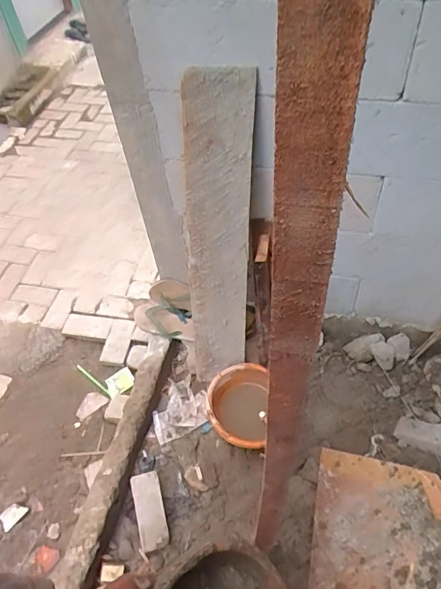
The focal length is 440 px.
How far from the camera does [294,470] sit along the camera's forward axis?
1.364m

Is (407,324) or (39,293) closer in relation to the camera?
(407,324)

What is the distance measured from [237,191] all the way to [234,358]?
617 millimetres

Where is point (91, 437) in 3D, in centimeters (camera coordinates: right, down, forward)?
(-48.4, 53.7, 169.9)

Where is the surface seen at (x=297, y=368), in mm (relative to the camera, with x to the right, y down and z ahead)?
(62, 59, 359)

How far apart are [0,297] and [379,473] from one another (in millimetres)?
1712

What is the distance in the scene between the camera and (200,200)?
1.160 m

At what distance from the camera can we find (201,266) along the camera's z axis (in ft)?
4.188

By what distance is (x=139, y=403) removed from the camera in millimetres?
1436

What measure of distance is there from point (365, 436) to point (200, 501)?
0.561 meters

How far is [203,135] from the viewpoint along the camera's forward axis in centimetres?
106.1

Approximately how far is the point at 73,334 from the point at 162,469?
0.782 meters

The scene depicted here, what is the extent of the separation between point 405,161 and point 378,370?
79.0 cm

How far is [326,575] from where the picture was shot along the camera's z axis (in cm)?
112.8

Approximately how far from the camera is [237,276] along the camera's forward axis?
1.310 m

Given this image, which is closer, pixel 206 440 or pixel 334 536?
pixel 334 536

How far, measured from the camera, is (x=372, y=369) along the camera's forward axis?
1.592 meters

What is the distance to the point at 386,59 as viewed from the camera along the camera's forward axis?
90.7 cm

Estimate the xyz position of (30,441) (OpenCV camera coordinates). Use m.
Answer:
(-0.727, 0.562, 1.731)

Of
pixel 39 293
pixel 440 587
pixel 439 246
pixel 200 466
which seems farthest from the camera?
pixel 39 293

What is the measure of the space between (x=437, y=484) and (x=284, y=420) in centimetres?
105.4

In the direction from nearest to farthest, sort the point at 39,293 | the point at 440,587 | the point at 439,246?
the point at 440,587
the point at 439,246
the point at 39,293

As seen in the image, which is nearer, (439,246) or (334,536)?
(334,536)
